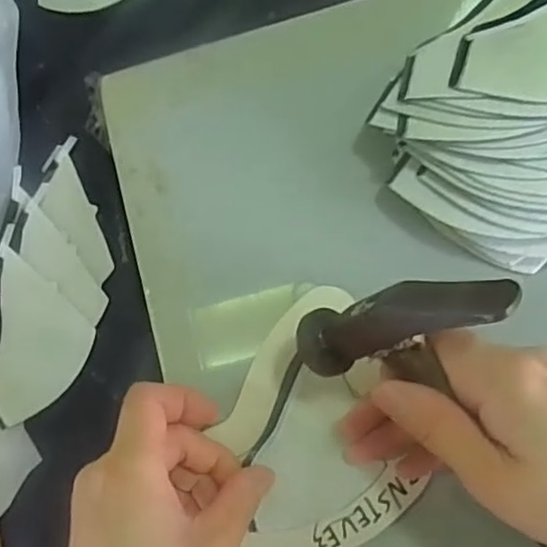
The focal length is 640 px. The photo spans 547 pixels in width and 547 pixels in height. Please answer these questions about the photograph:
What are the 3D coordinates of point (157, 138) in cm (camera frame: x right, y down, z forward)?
(-6.0, -6.7, 32.5)

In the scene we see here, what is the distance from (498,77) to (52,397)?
0.26m

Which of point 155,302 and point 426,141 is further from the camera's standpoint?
point 155,302

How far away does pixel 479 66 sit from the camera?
286 mm

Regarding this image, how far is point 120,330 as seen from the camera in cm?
34.5

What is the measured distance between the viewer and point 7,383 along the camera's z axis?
32.9 centimetres

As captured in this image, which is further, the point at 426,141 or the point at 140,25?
the point at 140,25

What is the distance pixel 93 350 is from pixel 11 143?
11.6 cm

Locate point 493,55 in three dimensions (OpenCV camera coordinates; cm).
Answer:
(9.0, -9.0, 28.8)

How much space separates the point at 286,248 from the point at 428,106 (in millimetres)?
91

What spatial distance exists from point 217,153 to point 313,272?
0.08 metres

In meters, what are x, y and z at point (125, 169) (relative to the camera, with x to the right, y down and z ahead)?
(-0.077, -0.053, 0.328)

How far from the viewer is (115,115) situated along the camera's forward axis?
1.080 ft

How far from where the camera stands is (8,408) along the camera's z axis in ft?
1.08

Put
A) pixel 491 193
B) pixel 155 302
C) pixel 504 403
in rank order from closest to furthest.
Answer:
pixel 504 403, pixel 491 193, pixel 155 302

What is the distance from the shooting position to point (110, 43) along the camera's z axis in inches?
13.82

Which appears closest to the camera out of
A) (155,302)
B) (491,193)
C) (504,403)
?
(504,403)

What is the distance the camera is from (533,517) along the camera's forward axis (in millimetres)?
232

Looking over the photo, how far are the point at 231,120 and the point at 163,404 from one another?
0.14 meters

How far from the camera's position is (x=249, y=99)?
1.065ft

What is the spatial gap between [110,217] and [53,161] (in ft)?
0.14

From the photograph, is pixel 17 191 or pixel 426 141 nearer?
pixel 426 141

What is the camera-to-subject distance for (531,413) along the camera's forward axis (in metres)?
0.23
